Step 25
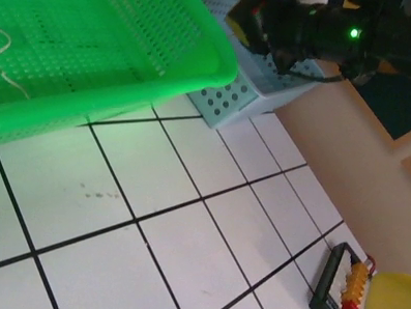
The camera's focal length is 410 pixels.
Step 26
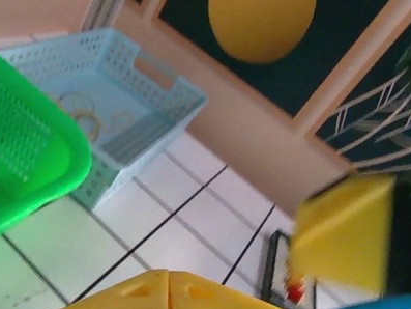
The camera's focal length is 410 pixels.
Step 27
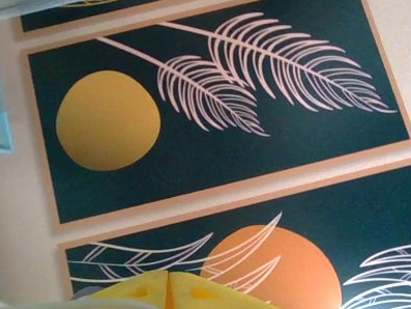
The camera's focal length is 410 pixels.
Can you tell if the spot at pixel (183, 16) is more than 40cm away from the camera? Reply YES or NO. YES
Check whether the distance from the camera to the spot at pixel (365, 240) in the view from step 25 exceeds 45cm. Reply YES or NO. YES
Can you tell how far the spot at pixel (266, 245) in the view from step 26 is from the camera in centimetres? Somewhere near 60cm.
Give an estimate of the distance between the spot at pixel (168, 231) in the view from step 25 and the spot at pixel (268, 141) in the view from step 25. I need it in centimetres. Best guess: 29cm.
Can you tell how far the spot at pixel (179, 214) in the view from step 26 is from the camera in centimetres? It's about 54cm away.
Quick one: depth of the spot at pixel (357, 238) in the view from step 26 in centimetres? Around 19cm.
